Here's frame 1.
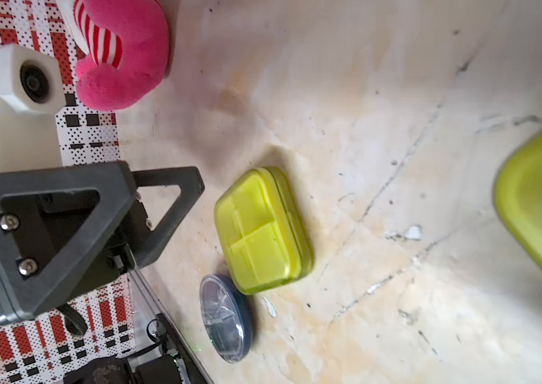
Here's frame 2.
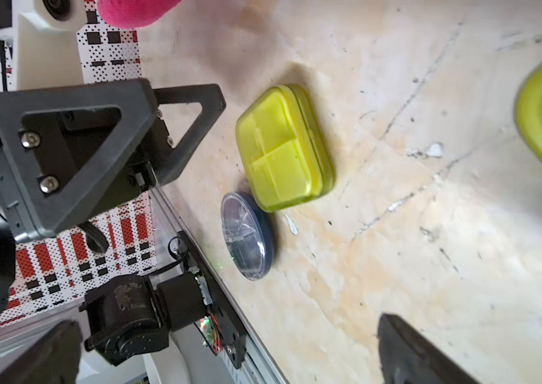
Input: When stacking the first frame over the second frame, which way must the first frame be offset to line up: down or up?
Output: up
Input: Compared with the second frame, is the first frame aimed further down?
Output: no
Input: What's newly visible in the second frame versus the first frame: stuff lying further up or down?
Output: down
